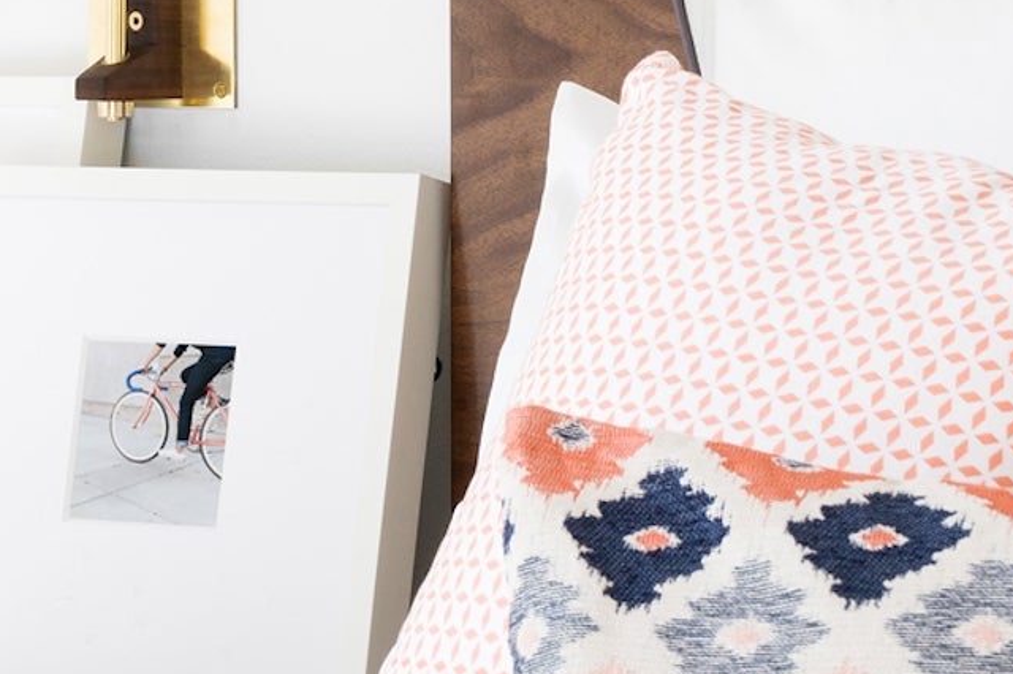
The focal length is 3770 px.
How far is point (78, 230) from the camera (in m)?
2.408
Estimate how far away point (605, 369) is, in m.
1.785
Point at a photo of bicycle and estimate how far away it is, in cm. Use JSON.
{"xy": [151, 432], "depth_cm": 234.8}
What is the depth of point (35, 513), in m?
2.364
